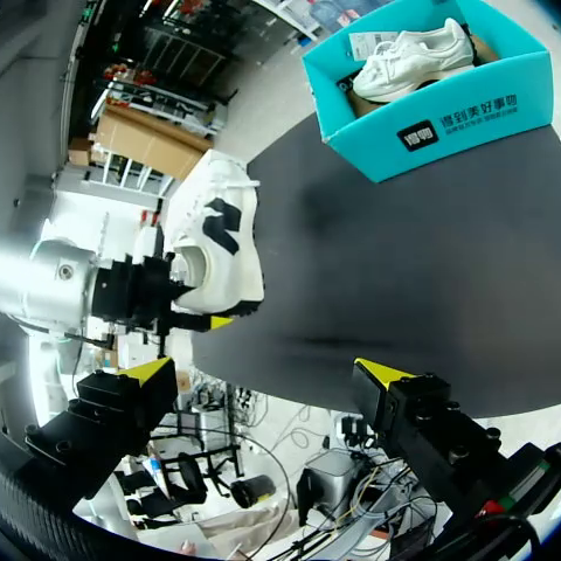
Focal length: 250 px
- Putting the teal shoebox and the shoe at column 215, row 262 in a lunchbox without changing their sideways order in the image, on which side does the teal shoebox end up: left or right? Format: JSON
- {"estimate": "right"}
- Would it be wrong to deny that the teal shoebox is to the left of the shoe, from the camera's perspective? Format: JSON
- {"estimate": "no"}
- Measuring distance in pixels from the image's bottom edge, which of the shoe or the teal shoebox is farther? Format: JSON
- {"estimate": "the teal shoebox"}
